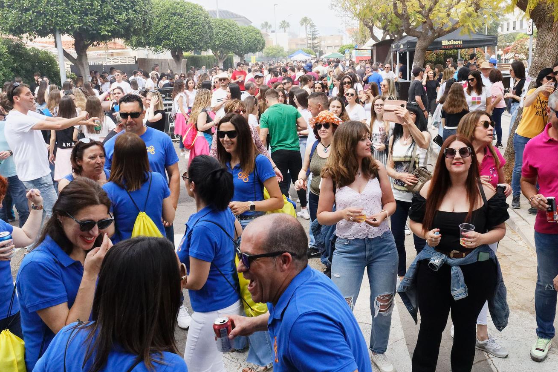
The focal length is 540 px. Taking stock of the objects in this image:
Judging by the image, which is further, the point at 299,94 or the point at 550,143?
the point at 299,94

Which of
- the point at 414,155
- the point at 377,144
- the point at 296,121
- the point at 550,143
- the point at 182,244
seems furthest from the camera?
the point at 296,121

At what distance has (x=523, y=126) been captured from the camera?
6887 mm

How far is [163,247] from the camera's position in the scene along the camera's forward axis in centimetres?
193

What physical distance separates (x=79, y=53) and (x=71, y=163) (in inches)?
1344

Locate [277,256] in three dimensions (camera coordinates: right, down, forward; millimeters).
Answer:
(-3, 263, 2027)

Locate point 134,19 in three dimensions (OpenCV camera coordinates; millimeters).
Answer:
(-9168, -10650, 34458)

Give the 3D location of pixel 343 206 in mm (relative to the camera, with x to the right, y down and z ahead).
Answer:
(491, 153, 4034)

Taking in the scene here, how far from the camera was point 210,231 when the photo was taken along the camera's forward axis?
3294mm

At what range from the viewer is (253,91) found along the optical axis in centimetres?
1105

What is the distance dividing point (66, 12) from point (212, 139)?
92.2 ft

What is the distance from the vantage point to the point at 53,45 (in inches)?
1996

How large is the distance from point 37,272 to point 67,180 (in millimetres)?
2995

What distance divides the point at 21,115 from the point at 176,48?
4486 centimetres

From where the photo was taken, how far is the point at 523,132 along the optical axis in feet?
22.6

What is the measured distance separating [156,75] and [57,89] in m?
12.9

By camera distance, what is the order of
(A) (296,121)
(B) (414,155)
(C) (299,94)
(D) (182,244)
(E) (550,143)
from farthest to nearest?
(C) (299,94) > (A) (296,121) > (B) (414,155) > (E) (550,143) > (D) (182,244)

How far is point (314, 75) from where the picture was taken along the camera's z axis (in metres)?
14.4

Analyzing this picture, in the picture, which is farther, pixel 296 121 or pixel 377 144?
pixel 296 121

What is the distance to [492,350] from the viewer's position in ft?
14.3

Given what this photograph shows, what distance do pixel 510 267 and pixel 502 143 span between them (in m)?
8.34

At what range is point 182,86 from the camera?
12395 millimetres
